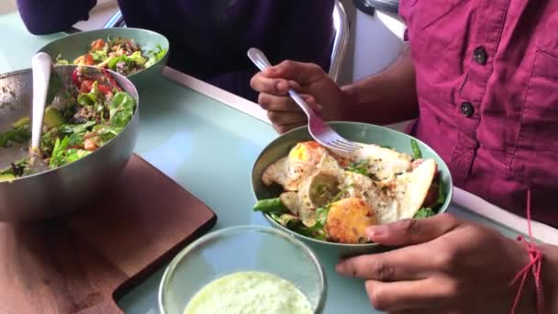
- What's the distance from my viewpoint to the green ceramic bowl at (351,135)?
- 81.7 centimeters
- What's the end-to-end length of the bowl of fried egg at (349,185)?
- 18.8 centimeters
- How long would the green ceramic bowl at (351,135) be if I held it up to a ruler?
- 20.4 centimeters
